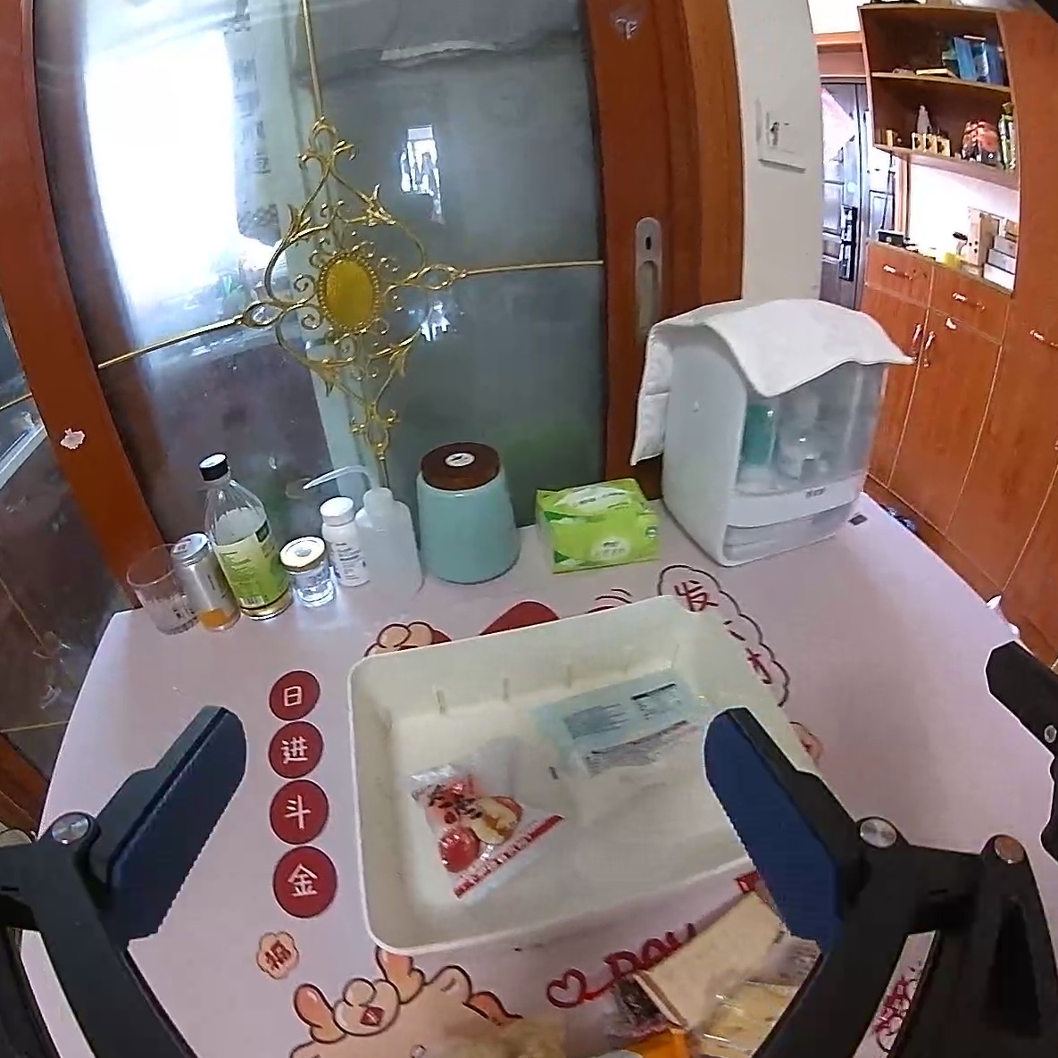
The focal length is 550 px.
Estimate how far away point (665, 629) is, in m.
0.47
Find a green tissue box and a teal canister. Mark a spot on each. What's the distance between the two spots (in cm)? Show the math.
Green tissue box: at (594, 526), depth ≈ 59.2 cm
Teal canister: at (464, 502), depth ≈ 56.0 cm
Offset in the image plane ≈ 14.3 cm
Depth offset = 59.2 − 56.0 = 3.2 cm
Total distance = √(offset in the image plane² + depth offset²) = √(14.3² + 3.2²) = 14.7 cm
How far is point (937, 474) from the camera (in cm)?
146.0
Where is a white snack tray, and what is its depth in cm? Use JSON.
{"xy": [425, 707], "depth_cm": 47.4}
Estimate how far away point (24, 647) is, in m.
0.74
